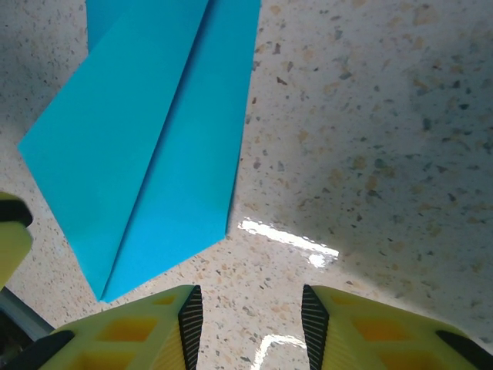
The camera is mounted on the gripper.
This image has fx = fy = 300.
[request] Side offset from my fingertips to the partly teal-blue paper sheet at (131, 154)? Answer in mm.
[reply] 60 mm left
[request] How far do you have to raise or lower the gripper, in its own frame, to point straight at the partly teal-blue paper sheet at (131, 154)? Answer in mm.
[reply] 21 mm up
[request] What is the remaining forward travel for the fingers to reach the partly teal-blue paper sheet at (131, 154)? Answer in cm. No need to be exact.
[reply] ~7 cm
